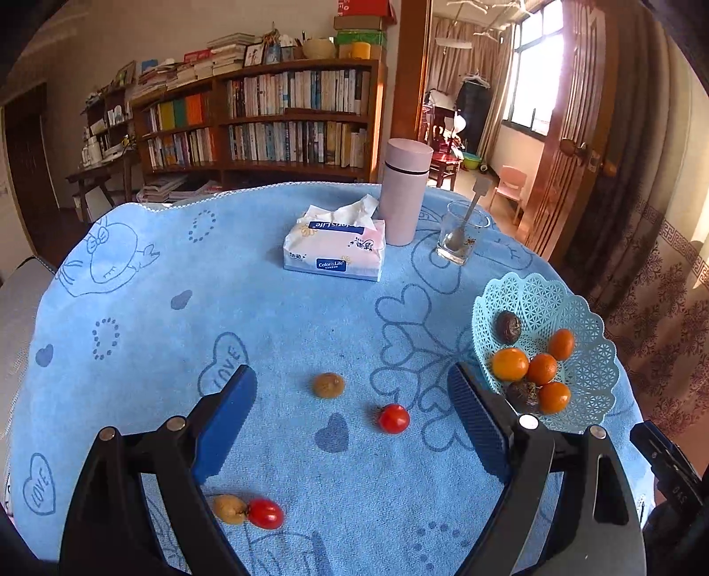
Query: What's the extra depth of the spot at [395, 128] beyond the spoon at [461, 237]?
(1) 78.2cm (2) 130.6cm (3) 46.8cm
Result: 1
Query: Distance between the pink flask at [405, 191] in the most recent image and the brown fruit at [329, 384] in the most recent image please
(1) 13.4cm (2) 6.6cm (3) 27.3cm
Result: 3
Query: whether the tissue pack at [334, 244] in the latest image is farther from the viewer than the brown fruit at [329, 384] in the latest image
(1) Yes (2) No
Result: 1
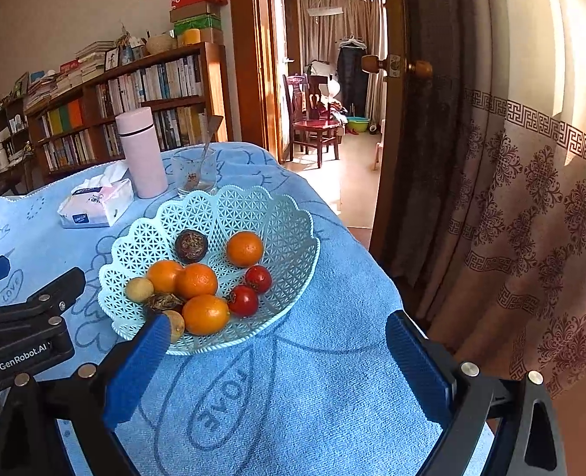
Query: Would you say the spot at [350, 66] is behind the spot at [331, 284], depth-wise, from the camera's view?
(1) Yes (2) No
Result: 1
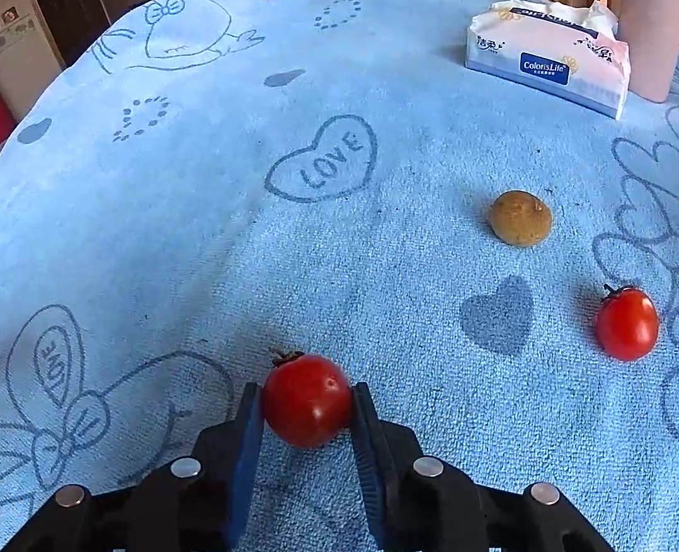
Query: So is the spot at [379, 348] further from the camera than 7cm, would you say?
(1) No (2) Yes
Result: 2
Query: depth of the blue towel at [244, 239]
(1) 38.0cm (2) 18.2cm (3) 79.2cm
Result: 2
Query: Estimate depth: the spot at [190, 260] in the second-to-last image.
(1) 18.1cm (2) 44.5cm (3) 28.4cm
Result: 3
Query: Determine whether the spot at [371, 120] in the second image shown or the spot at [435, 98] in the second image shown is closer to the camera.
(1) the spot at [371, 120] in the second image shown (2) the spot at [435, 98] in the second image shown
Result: 2
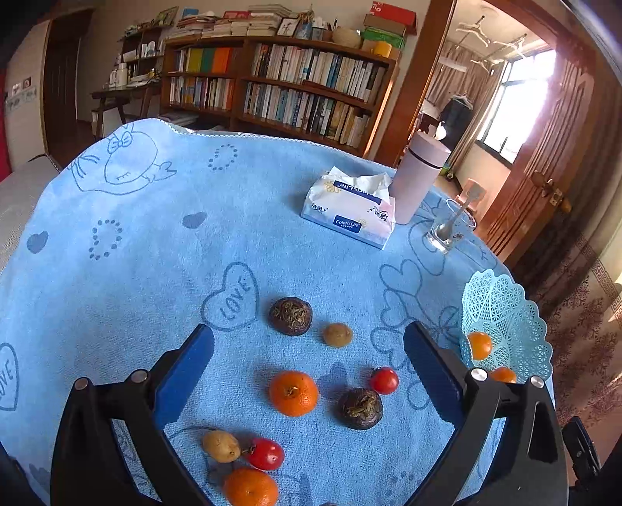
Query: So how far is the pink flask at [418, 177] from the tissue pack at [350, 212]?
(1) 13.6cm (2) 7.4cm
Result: 1
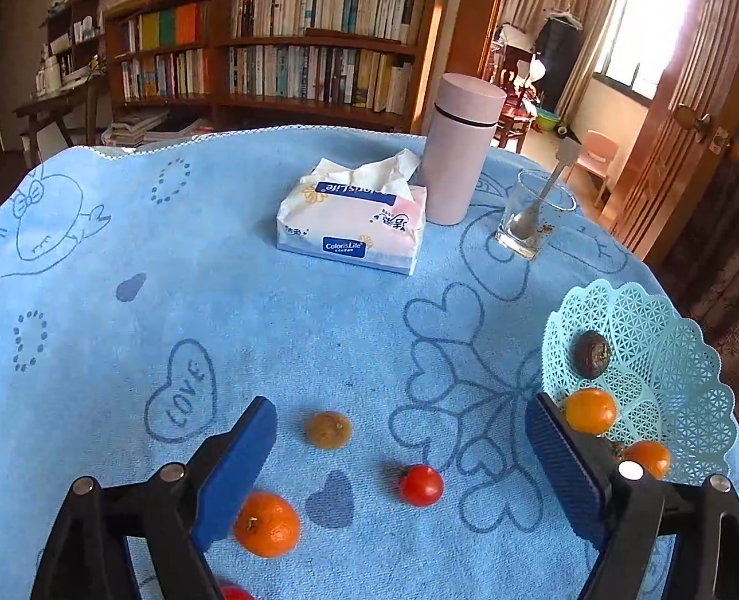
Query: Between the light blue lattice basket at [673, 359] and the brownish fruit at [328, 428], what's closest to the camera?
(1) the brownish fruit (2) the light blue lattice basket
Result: 1
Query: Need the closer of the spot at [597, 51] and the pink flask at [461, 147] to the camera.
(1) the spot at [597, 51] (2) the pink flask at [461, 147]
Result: 2
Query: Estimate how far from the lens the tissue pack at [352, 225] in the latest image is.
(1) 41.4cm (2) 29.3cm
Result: 2
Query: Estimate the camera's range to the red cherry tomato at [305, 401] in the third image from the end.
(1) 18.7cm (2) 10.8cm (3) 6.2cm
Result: 2
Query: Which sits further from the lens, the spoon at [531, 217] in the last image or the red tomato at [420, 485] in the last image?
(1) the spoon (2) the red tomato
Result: 1
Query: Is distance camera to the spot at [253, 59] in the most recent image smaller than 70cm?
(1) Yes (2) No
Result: 2
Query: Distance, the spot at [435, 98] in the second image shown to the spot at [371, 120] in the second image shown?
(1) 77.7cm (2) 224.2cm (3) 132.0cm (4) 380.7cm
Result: 4
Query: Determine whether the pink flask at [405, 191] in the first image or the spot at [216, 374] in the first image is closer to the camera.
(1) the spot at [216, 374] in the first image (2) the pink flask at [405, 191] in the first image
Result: 1
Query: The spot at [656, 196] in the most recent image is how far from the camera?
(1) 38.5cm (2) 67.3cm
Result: 2
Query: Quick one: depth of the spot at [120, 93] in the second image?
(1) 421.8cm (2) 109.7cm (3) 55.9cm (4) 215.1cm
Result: 2
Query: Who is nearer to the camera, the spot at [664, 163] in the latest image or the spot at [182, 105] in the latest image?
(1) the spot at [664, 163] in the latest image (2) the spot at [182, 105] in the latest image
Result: 1
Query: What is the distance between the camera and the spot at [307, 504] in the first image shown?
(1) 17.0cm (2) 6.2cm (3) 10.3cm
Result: 1
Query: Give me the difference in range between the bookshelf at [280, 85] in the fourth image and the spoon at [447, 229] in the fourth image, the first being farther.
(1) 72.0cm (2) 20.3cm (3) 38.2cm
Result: 1
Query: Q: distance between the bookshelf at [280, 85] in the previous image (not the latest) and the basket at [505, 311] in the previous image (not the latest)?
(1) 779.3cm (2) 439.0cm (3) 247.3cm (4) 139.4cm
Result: 4
